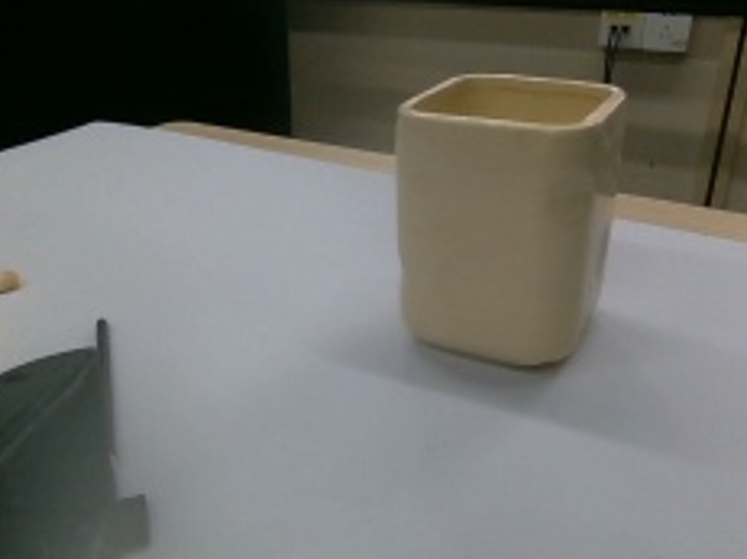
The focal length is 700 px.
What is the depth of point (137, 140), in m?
0.648
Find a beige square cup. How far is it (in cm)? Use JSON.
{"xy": [506, 140], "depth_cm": 25.7}
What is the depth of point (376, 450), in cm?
27.0
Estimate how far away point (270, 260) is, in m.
0.418
